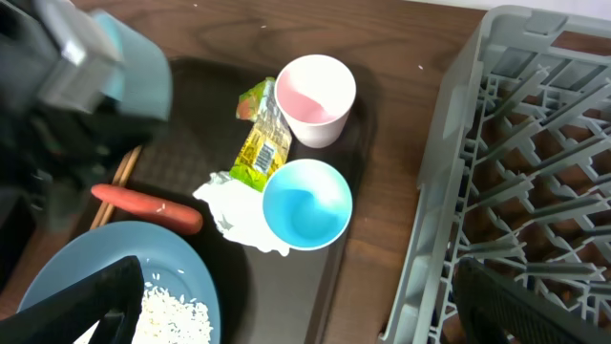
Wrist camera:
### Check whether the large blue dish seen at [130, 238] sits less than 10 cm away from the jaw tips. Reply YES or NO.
NO

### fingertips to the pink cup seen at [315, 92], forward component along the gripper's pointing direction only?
About 26.1 cm, forward only.

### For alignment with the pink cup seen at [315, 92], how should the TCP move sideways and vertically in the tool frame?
Approximately 1.2 cm to the right and 1.0 cm up.

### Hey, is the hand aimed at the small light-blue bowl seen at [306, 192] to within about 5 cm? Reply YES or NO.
NO

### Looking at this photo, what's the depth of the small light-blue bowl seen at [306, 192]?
I'd say 31.4 cm.

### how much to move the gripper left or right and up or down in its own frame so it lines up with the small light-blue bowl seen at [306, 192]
The in-plane displacement from the gripper axis to the small light-blue bowl seen at [306, 192] amounts to 0.3 cm to the right and 8.0 cm down.

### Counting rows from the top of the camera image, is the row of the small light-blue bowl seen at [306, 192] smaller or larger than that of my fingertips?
The row number is smaller for the small light-blue bowl seen at [306, 192].

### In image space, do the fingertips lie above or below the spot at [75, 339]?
In the image, the fingertips are above the spot at [75, 339].

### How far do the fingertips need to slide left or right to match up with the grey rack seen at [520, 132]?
18.9 cm to the right.

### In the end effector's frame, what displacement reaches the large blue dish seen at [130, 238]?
In the end effector's own frame, reaching the large blue dish seen at [130, 238] takes a move of 17.7 cm to the left, 12.3 cm down and 18.5 cm forward.

